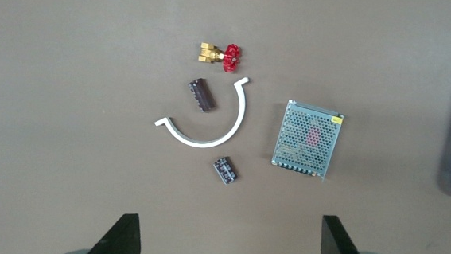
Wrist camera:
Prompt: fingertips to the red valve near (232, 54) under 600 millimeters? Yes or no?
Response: yes

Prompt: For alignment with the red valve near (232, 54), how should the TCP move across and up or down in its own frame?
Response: 21 millimeters to the left, 136 millimeters up

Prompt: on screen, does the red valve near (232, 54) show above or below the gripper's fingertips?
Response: above

